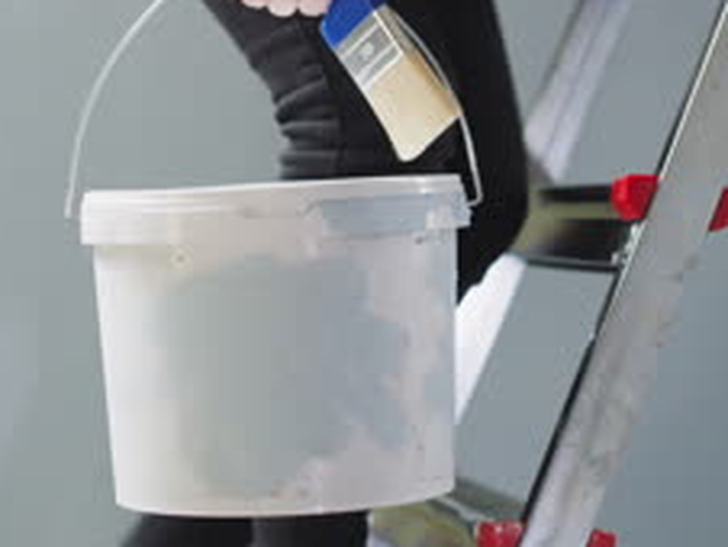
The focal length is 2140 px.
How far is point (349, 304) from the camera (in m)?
1.38
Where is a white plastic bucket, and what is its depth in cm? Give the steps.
Location: (275, 339)
Edge pixels: (82, 236), (449, 416)
Size in the image = sqrt((449 - 82)**2 + (416 - 236)**2) = 409 px
True size ~ 26.5 cm
Distance = focal length * true size / size in the image = 2140 * 26.5 / 409 = 138.7 cm
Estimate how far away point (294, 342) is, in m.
1.37
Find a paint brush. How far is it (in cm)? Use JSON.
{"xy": [384, 62], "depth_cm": 138.2}
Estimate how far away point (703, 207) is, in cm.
152.6
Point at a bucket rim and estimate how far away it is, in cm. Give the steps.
Location: (272, 194)
Edge pixels: (85, 204), (462, 185)
Size in the image = sqrt((462 - 85)**2 + (204 - 185)**2) = 377 px
True size ~ 24.2 cm
Distance = focal length * true size / size in the image = 2140 * 24.2 / 377 = 137.4 cm
